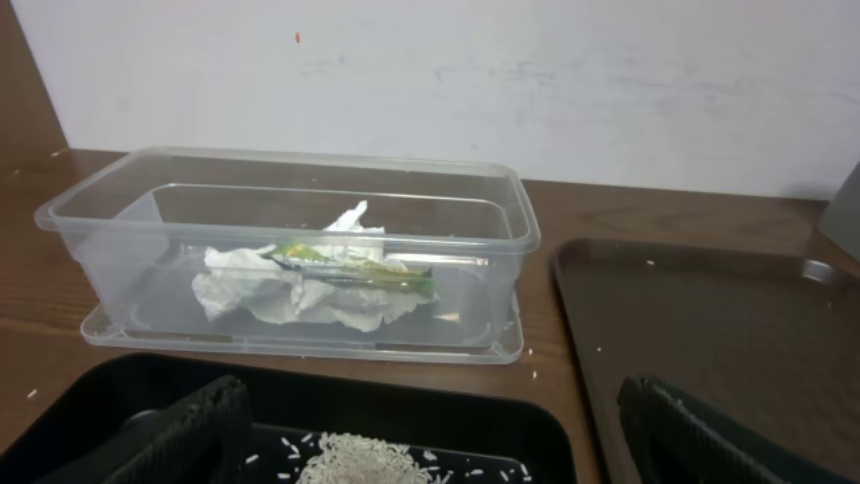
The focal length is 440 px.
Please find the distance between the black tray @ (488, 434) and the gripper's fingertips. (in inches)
7 in.
